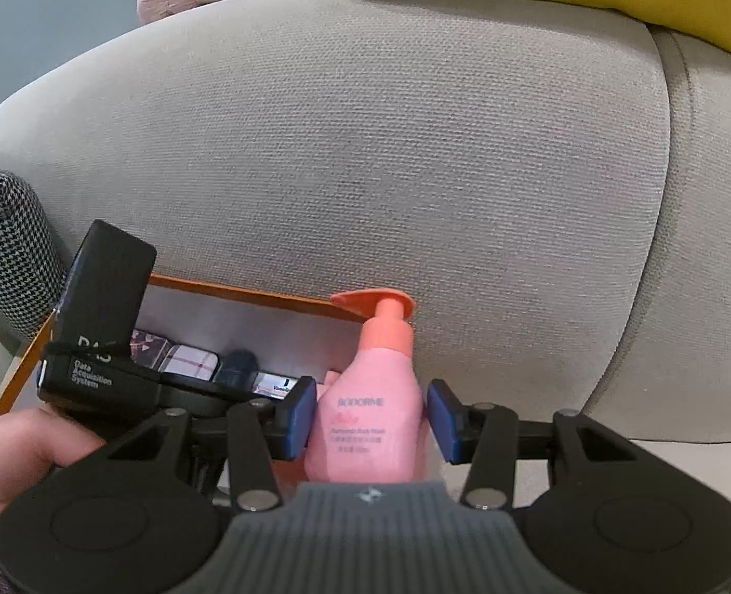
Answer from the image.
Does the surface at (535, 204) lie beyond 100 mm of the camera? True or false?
true
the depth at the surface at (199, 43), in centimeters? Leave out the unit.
17.6
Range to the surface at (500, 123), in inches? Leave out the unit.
6.3
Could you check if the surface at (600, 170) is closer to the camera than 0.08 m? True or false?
false
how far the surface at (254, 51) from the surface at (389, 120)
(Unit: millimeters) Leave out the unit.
84
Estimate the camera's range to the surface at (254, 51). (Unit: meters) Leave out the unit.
0.171
